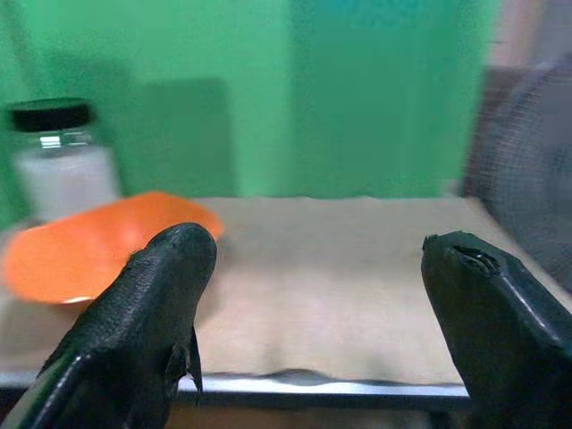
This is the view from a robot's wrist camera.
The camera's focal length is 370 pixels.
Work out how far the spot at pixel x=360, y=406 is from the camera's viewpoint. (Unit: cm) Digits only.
25.7
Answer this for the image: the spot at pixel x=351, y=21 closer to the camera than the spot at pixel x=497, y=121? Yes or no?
Yes
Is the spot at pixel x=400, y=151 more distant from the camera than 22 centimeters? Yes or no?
Yes
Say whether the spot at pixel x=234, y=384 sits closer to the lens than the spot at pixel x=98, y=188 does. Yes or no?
Yes
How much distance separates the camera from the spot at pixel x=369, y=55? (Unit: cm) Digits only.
46.0
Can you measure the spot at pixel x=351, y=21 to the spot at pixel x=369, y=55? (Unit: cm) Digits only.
4.7
